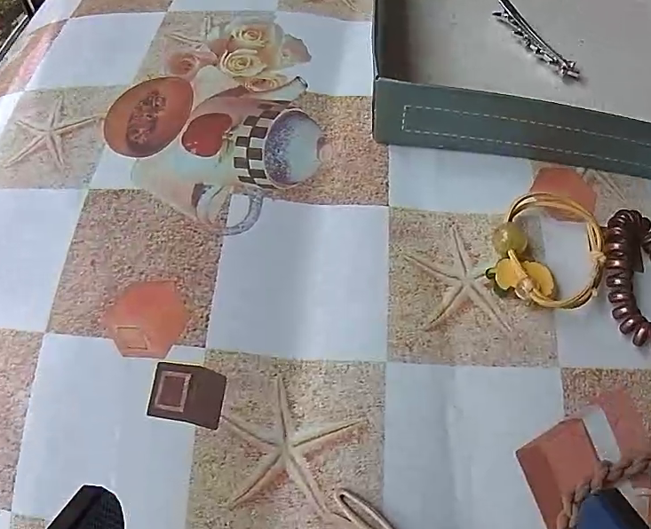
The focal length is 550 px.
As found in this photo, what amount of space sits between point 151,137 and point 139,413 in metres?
0.125

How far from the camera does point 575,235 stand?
0.210 m

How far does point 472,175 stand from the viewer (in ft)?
0.745

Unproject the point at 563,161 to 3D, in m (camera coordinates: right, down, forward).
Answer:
(0.106, -0.049, 0.228)

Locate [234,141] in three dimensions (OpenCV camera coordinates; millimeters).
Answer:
(-39, -54, 233)

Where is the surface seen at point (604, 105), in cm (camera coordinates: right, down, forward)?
(14.0, -8.5, 24.6)

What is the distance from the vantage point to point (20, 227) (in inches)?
8.21

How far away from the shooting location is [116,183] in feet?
0.723

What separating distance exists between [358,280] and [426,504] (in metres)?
0.084

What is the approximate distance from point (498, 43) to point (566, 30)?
0.165ft

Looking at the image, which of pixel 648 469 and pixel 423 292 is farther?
pixel 423 292

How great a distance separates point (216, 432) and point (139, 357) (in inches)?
1.53

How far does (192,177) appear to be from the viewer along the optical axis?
0.222 m

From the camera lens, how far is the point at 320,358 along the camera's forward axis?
0.186 metres

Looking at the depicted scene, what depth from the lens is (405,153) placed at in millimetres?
233

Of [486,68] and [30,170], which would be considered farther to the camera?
[486,68]

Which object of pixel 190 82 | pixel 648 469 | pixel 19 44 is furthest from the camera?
pixel 19 44

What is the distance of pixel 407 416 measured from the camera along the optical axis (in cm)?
17.4

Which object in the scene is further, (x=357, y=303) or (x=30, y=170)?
(x=30, y=170)

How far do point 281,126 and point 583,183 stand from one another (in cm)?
13.7

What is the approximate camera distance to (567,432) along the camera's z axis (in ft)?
0.552

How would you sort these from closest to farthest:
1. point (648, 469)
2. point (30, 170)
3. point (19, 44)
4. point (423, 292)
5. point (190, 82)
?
point (648, 469) → point (423, 292) → point (30, 170) → point (190, 82) → point (19, 44)

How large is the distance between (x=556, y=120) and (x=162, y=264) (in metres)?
0.166
